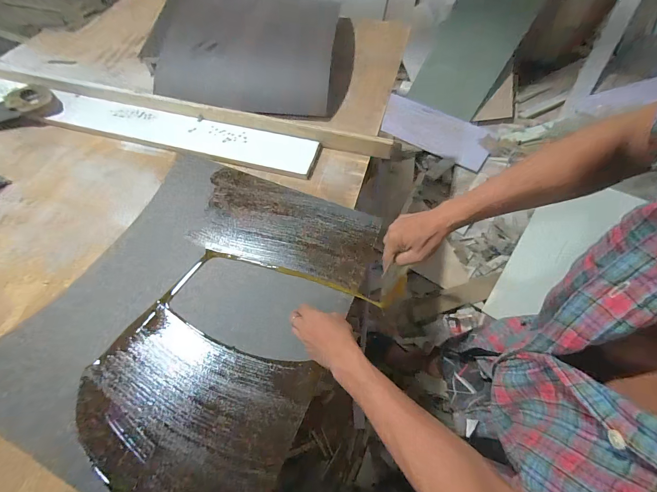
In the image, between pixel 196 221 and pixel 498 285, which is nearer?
pixel 196 221

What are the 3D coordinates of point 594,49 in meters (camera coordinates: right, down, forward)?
(1.742, -1.287, 1.935)

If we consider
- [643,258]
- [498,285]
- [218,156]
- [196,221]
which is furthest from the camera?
[498,285]

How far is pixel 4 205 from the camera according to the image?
723 millimetres

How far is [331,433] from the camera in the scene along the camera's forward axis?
3.881ft

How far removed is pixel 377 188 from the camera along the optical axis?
1757 mm

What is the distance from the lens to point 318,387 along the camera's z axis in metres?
0.507

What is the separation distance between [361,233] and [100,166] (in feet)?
2.370

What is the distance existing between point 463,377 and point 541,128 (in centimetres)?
193.0

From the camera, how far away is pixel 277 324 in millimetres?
567

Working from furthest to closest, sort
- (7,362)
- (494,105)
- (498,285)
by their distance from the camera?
(494,105) → (498,285) → (7,362)

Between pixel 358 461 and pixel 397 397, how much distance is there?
3.379 feet

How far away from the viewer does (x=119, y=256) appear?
62.0 centimetres

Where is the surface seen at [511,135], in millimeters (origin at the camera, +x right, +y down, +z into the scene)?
(1153, -699, 1864)

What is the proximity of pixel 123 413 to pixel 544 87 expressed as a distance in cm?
271.7

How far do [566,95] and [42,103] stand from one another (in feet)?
8.705

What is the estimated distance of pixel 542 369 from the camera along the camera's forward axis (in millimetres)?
265

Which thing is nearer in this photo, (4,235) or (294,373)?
(294,373)

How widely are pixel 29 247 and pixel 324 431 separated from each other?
1.116 meters

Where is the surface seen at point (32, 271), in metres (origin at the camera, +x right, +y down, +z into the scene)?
(-0.660, 0.057, 0.659)

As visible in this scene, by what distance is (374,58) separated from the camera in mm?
1148

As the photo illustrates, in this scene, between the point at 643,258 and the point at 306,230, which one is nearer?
the point at 643,258

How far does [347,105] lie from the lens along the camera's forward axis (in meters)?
0.932
